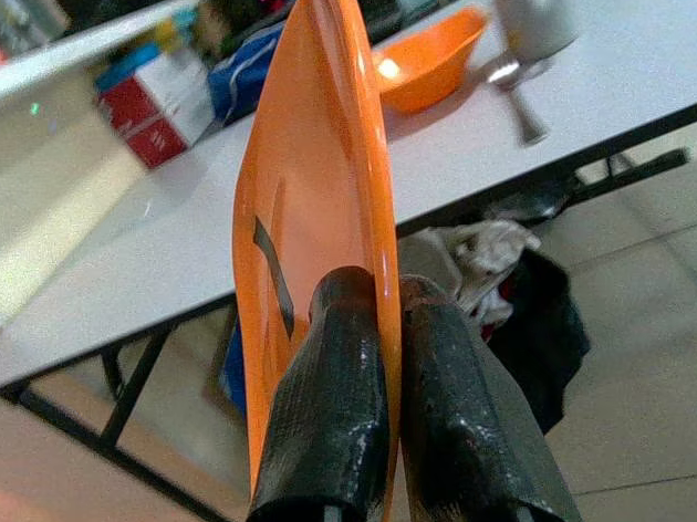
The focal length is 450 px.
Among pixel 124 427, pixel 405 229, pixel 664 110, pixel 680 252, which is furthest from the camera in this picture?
pixel 680 252

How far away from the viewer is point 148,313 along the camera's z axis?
0.465 m

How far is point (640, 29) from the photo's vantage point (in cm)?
37.1

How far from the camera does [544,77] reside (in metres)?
0.395

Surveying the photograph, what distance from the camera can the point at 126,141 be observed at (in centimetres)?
109.5

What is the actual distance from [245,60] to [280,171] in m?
0.942

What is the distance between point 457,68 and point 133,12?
1.028 m

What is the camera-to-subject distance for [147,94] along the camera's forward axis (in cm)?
102.6

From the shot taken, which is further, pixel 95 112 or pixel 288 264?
pixel 95 112

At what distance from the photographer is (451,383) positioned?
6.1 centimetres

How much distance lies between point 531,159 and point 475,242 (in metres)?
0.569

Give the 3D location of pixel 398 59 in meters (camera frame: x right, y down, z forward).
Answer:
(0.064, -0.257, 0.568)

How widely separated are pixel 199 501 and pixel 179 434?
14.5 centimetres

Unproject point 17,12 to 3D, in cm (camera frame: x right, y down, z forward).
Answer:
(-66.0, -49.5, 89.0)

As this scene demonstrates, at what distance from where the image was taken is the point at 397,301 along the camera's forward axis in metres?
0.072

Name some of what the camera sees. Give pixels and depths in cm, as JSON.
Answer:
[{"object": "black table legs", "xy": [137, 393], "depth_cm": 80.5}]

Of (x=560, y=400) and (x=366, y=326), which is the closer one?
(x=366, y=326)

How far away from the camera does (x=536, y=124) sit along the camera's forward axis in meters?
0.349
